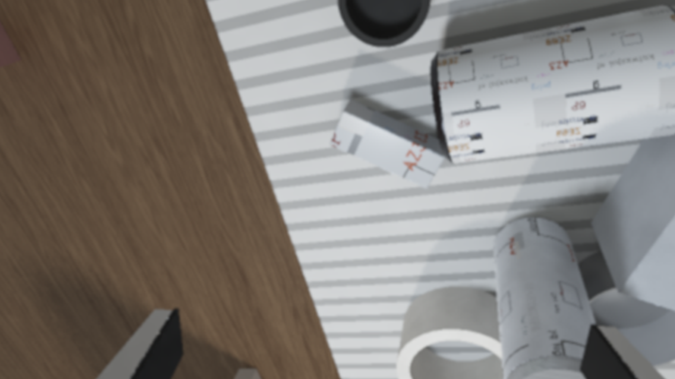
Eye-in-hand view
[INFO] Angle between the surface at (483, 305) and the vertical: 0°
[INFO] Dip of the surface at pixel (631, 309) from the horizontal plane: 0°
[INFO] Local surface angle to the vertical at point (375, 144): 90°
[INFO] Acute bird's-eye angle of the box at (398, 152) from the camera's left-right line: 21°
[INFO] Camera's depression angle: 57°
